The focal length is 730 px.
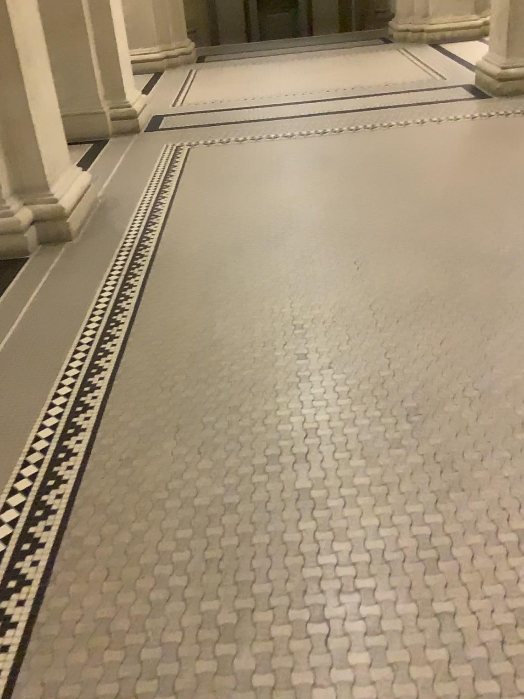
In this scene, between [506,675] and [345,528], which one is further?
[345,528]

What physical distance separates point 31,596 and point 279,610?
1.94ft

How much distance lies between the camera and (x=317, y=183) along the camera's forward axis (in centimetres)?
446

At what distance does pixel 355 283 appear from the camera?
3.12 meters

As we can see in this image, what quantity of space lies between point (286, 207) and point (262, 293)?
1147 mm

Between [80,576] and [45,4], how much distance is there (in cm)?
380

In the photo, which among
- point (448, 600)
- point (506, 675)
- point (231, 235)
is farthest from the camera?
point (231, 235)

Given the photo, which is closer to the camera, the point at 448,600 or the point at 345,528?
the point at 448,600

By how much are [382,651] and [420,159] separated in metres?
3.71

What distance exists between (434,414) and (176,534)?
0.88 metres

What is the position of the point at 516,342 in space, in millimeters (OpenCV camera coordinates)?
(888, -26, 2559)

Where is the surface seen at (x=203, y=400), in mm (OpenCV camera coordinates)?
(-193, 170, 2423)

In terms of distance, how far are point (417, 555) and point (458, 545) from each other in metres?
0.11

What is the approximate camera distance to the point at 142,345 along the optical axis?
2787 millimetres

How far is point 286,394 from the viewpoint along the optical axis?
241 centimetres

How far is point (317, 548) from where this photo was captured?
1.80 metres

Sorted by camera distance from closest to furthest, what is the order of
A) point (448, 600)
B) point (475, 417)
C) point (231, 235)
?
point (448, 600) → point (475, 417) → point (231, 235)

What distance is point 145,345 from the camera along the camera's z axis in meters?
2.79

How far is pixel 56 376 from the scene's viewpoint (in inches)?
104

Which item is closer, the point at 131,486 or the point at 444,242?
the point at 131,486

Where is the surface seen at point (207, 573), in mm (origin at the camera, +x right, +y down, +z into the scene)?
(-131, 535, 1761)

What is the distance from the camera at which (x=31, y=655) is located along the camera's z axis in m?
1.59

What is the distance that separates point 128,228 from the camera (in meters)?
3.99
